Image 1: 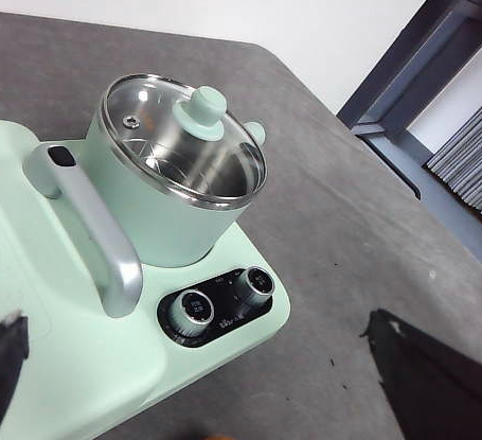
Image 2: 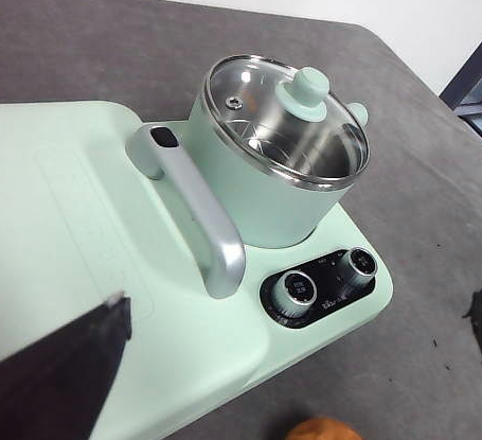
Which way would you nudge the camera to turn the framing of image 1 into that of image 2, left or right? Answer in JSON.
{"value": "left"}

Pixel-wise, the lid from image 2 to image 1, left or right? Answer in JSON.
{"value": "left"}

